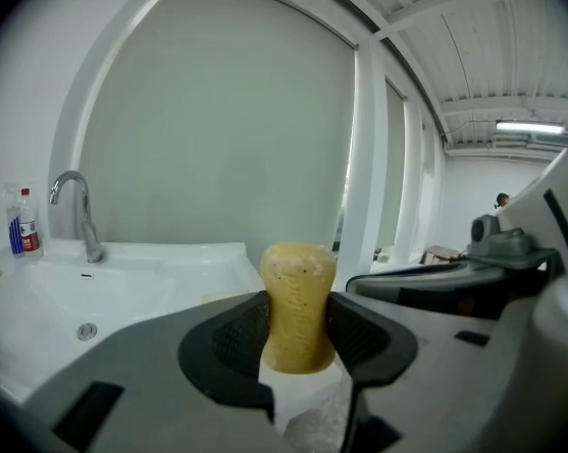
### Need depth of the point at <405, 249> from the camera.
1.563m

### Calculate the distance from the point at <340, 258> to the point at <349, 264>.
0.094m

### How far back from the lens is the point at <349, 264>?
1.101m

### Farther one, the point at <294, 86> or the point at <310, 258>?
the point at <294, 86>

